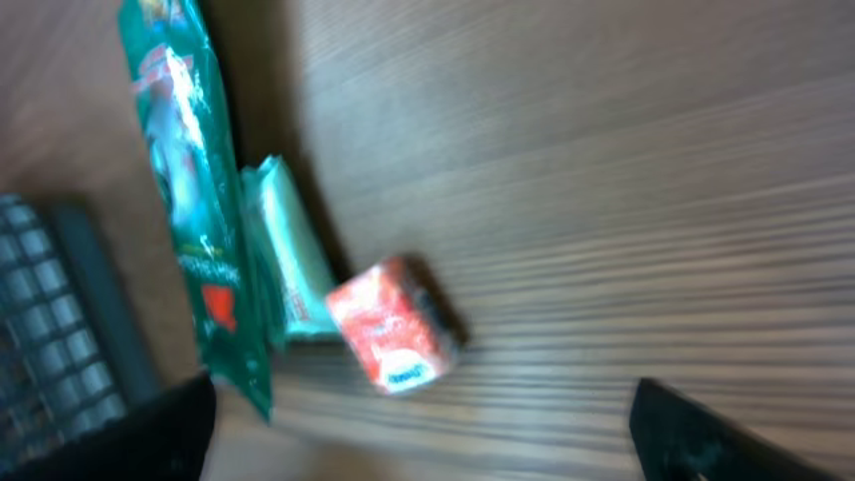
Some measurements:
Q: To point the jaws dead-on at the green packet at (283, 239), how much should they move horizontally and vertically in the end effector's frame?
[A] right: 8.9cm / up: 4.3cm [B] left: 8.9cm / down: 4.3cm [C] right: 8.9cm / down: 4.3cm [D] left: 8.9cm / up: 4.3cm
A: B
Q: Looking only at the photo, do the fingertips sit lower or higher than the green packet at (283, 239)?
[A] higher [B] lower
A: B
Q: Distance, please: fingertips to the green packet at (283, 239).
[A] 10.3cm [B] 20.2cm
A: B
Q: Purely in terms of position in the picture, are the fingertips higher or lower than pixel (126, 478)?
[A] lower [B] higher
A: B
